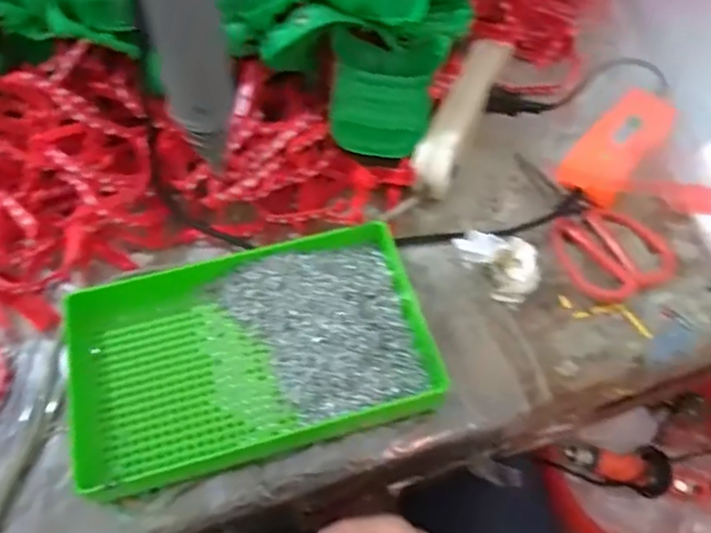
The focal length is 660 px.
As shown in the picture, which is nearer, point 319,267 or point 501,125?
point 319,267

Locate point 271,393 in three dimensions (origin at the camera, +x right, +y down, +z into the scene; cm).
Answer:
(-5.9, 8.9, 45.9)

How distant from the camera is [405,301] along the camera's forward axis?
19.27 inches

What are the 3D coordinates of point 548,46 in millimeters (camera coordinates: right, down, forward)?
(190, -217, 654)

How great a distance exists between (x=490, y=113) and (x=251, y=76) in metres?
0.225

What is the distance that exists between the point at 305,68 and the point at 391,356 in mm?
278

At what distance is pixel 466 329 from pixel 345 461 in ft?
0.441

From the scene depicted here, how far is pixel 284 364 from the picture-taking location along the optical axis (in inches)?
18.34

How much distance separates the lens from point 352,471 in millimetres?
449

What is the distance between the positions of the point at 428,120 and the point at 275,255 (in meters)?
0.173

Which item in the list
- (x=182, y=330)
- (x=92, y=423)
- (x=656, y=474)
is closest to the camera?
(x=92, y=423)

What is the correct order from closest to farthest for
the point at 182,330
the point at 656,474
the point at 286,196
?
the point at 182,330 < the point at 286,196 < the point at 656,474

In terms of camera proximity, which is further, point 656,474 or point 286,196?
point 656,474

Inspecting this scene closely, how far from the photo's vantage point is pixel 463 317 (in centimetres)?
50.6

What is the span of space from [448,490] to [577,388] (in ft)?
0.633

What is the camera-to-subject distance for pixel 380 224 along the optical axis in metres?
0.505

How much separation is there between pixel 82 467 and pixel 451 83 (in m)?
0.413

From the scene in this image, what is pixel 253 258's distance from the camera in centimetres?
50.1

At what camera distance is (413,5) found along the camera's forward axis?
0.527m

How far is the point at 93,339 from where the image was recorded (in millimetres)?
471

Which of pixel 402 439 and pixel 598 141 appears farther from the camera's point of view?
pixel 598 141

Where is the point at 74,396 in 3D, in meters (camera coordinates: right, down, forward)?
(-0.192, 0.089, 0.441)

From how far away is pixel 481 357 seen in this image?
1.600 feet
